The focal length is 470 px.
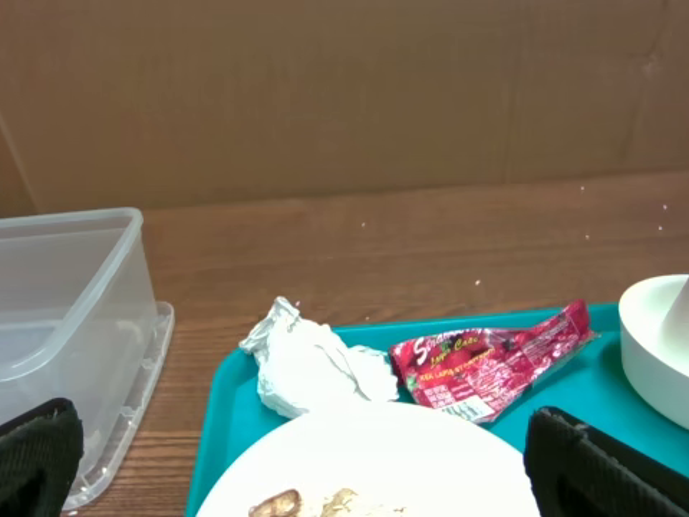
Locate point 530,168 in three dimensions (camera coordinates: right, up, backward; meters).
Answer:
(0.233, 0.113, -0.607)

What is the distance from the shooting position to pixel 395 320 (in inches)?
15.24

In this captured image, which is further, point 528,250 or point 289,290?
point 528,250

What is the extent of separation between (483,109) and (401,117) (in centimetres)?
9.6

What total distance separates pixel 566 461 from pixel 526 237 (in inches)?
17.10

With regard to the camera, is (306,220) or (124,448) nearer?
(124,448)

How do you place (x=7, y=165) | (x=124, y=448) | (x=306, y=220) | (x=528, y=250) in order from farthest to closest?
(x=7, y=165)
(x=306, y=220)
(x=528, y=250)
(x=124, y=448)

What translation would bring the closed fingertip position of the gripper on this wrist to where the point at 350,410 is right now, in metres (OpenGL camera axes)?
(0.012, -0.055, -0.179)

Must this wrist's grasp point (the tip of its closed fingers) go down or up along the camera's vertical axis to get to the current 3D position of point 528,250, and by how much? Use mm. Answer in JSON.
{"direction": "up", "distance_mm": 42}

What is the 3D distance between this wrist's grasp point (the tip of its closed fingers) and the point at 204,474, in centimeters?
19.3

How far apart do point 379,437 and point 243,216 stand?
1.252 ft

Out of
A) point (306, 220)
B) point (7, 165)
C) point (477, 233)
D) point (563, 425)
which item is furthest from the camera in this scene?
point (7, 165)

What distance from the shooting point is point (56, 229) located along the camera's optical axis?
0.35m

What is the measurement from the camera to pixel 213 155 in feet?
1.95

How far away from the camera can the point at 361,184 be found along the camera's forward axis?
616 millimetres

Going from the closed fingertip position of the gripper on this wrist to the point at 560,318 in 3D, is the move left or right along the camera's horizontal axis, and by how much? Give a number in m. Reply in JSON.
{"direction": "right", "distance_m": 0.151}

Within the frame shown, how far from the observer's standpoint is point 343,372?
29.2 centimetres

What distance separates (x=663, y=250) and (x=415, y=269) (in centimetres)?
22.9

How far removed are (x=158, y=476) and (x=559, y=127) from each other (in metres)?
0.56

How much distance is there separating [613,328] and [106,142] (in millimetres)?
591

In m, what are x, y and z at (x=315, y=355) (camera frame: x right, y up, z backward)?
(-0.019, -0.061, -0.295)

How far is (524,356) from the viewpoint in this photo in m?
0.31

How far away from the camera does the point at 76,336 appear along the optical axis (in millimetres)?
237

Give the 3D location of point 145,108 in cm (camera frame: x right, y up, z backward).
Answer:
(-24.8, 18.7, -56.1)

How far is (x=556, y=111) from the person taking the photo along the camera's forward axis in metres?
0.57

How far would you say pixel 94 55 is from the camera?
0.53 metres
